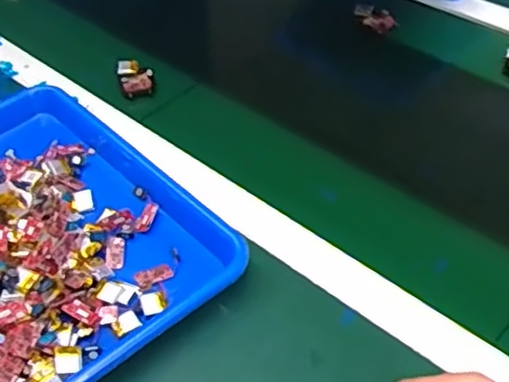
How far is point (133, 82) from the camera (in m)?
0.735
